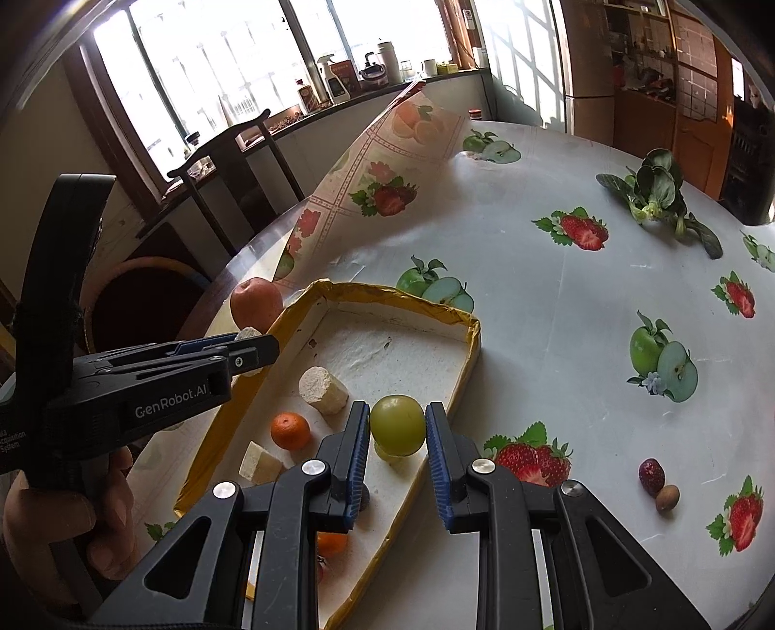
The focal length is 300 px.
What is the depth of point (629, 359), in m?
0.209
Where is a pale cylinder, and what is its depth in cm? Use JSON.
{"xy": [321, 390], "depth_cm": 25.0}
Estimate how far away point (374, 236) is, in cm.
37.3
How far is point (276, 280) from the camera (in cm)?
39.1
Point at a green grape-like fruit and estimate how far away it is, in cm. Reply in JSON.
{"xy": [398, 424], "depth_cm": 11.5}
